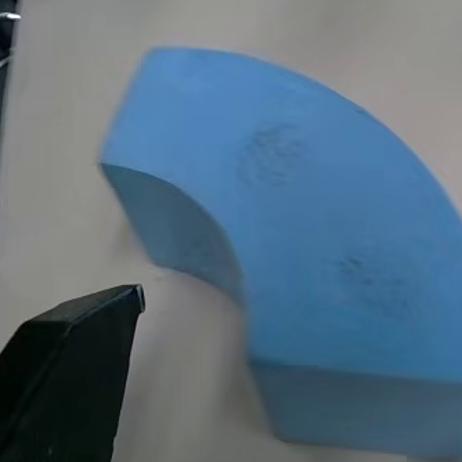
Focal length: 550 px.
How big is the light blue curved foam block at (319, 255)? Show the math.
Actual size ~ 12.1 cm
Edge pixels: (173, 49), (461, 455)
Apparent size = sqrt((461 - 173)**2 + (455 - 49)**2) = 498 px
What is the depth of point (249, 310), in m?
0.10
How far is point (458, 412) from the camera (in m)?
0.11
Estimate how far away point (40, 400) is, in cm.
6.3
